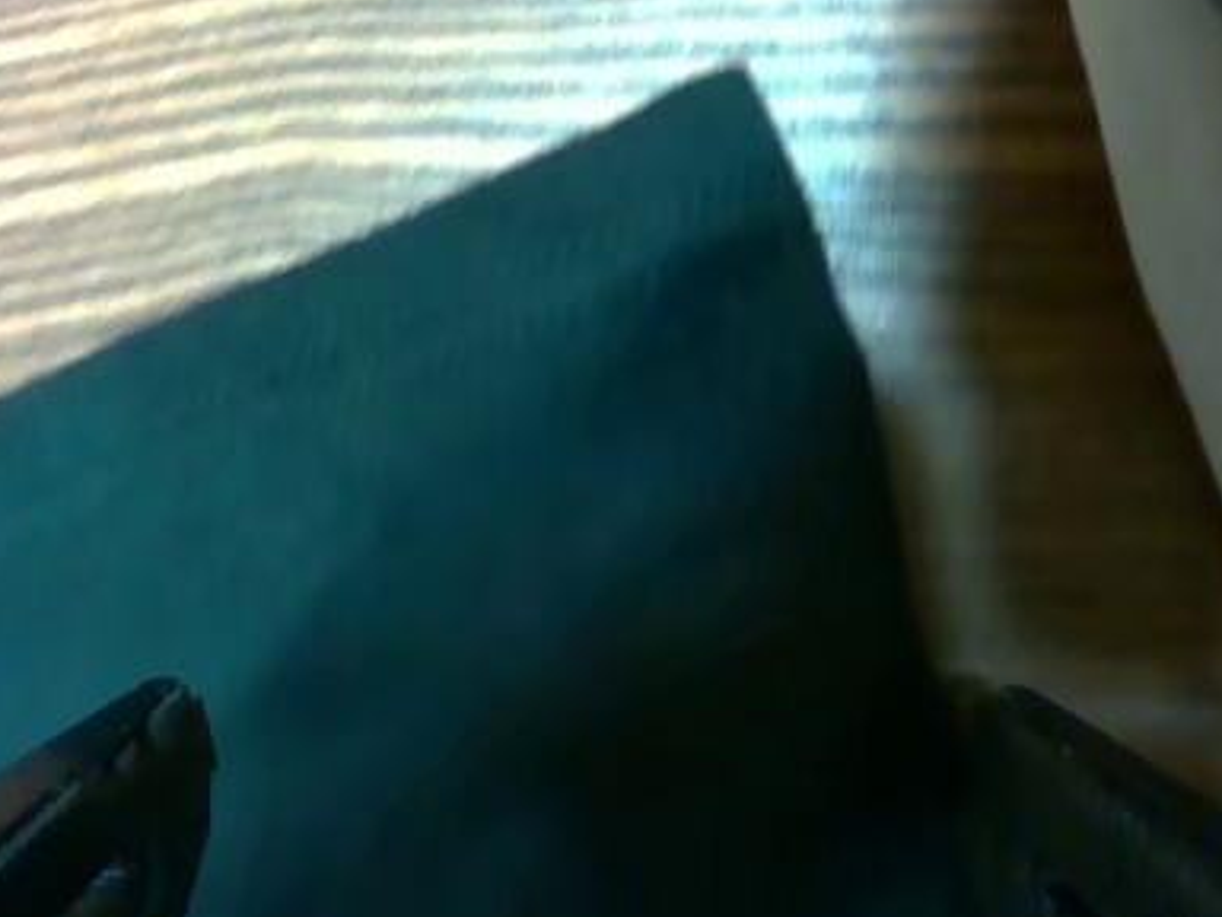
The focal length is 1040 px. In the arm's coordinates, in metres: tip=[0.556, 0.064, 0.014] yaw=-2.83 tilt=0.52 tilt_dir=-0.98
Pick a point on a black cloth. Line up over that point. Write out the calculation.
Black cloth: pixel (453, 498)
Where the gripper would land: (608, 690)
Offset right in the image: about -0.018 m
Offset up in the image: about 0.020 m
Image right, in the arm's axes = (cos(yaw), sin(yaw)) = (cos(-2.83), sin(-2.83)) = (-0.952, -0.307)
Image up, in the arm's axes = (-sin(yaw), cos(yaw)) = (0.307, -0.952)
Move = offset right * image right + offset up * image up = -0.018 * (-0.952, -0.307) + 0.020 * (0.307, -0.952) = (0.023, -0.014) m
Goal = tip + move = (0.556, 0.064) + (0.023, -0.014) = (0.579, 0.050) m
Length of the move = sqrt(0.023^2 + (-0.014)^2) = 0.027 m
Lined up already (within 0.02 m)? 0.027 >= 0.02, so no
